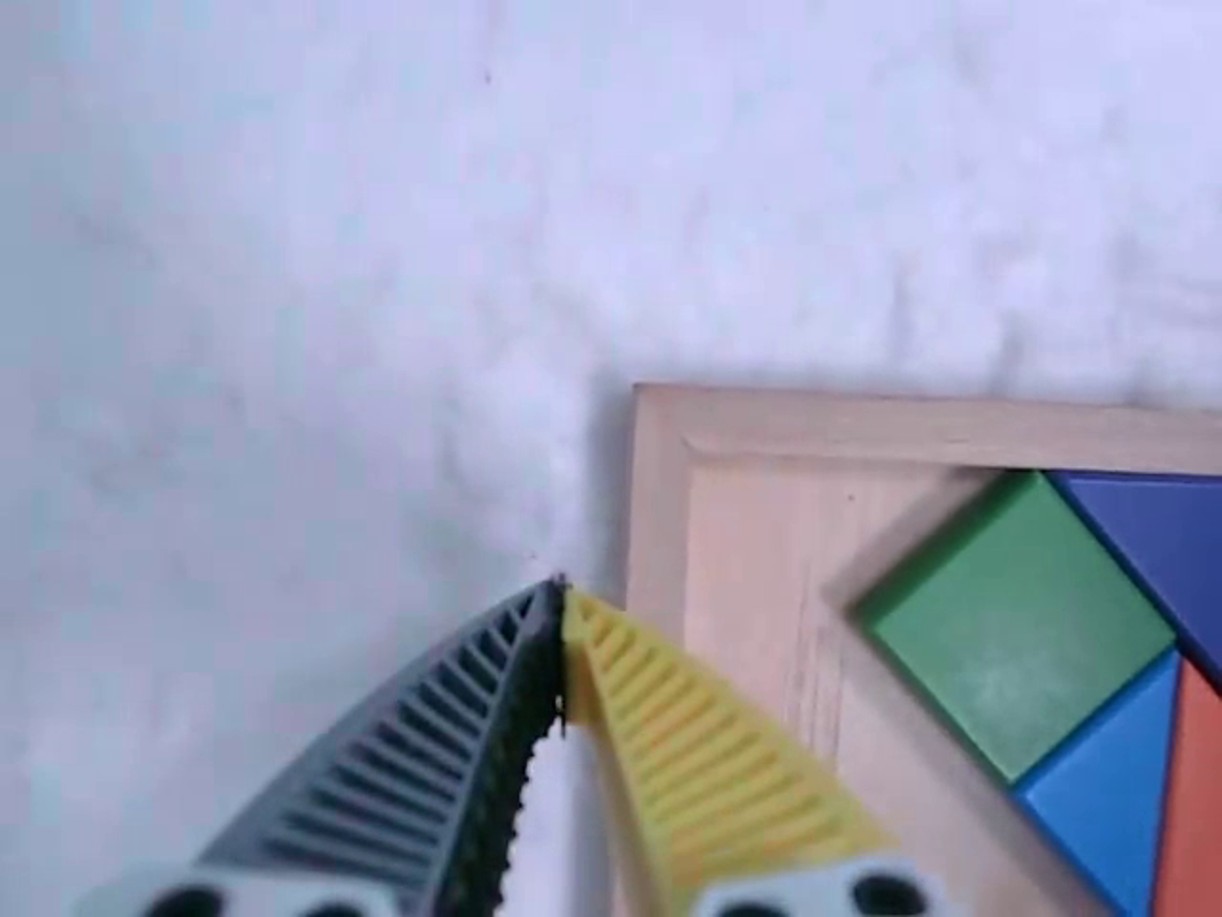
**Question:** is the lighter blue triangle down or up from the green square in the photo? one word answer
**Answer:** Down

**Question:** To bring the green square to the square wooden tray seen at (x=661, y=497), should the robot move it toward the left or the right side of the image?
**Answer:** Left

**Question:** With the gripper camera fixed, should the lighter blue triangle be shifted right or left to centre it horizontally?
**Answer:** Left

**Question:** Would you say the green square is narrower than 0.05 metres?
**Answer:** Yes

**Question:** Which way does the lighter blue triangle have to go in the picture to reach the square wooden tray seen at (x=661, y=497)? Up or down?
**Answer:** Up

